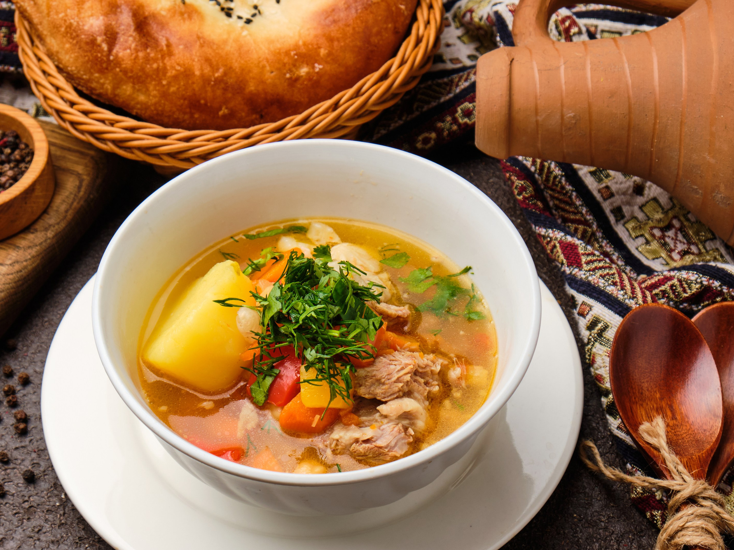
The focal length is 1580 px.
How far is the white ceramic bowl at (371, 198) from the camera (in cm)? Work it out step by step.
Edge pixels: (93, 328), (538, 328)
Real size ≈ 16.0 cm
Size in the image = 538 - 93 = 445 px
Depth = focal length × real size / size in the image = 1580 × 16.0 / 445 = 56.8 cm
